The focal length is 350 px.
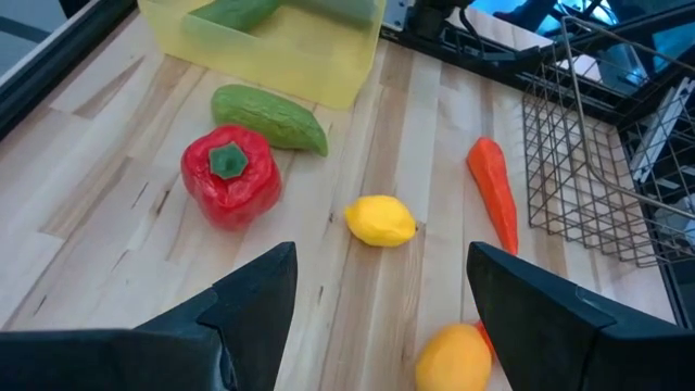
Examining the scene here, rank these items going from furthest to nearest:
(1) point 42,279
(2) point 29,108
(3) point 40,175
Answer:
(2) point 29,108 > (3) point 40,175 > (1) point 42,279

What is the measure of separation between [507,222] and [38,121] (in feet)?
1.587

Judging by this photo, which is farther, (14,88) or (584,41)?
(584,41)

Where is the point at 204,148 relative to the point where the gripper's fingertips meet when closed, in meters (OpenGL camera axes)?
(-0.125, 0.059, -0.165)

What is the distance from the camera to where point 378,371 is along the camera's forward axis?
297 mm

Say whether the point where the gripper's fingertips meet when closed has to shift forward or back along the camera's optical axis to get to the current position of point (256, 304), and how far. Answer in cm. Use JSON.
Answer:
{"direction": "back", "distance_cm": 3.6}

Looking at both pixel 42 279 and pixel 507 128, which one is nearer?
pixel 42 279

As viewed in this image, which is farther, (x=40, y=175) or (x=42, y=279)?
(x=40, y=175)

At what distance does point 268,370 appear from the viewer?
0.269 feet

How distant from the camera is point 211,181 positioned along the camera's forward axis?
0.267 m

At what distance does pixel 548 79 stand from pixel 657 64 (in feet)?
0.472

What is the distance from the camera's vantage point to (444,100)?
0.501m

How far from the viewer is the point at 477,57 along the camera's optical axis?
0.539 metres

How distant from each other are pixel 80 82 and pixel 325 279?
32.4cm

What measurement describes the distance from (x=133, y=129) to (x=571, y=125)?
0.603 m

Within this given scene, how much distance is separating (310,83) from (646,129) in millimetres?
541

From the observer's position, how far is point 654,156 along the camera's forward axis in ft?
1.715

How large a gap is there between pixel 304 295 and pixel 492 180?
251 millimetres

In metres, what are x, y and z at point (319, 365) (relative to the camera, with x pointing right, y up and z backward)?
(-0.026, -0.137, -0.288)

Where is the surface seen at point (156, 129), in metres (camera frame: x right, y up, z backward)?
(-0.198, 0.071, -0.356)

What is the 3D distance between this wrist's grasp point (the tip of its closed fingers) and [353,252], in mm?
239

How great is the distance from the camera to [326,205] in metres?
0.364

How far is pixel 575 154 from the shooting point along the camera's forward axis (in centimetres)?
51.5

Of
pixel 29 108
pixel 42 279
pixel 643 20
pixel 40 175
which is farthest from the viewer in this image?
pixel 643 20

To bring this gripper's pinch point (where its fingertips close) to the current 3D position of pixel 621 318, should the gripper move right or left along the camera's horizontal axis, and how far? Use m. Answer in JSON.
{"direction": "right", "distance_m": 0.038}

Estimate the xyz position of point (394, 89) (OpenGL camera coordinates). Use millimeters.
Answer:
(60, 151, -484)

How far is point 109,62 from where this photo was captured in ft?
1.252
